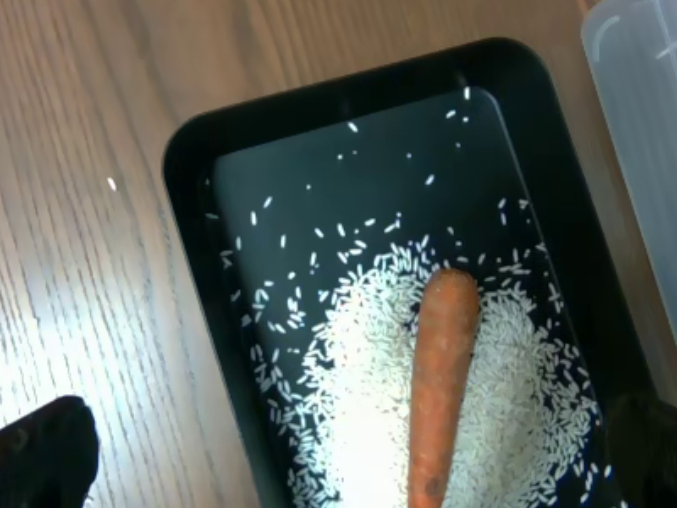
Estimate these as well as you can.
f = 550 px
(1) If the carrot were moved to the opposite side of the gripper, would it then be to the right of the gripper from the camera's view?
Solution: no
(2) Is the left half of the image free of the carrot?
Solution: yes
